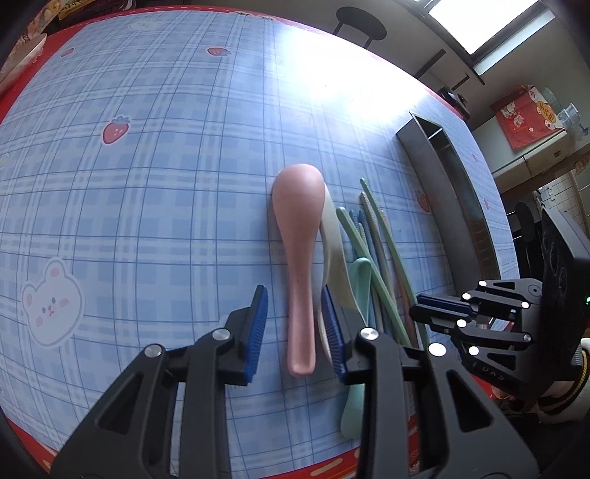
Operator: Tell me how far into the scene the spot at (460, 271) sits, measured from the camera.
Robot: 21.4 cm
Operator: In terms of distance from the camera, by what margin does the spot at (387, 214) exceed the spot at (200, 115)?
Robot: 4.7 cm
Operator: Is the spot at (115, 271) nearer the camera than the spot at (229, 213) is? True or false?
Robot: true
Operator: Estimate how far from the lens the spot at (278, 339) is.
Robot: 13.4 cm
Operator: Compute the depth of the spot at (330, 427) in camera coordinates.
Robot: 12.4 cm
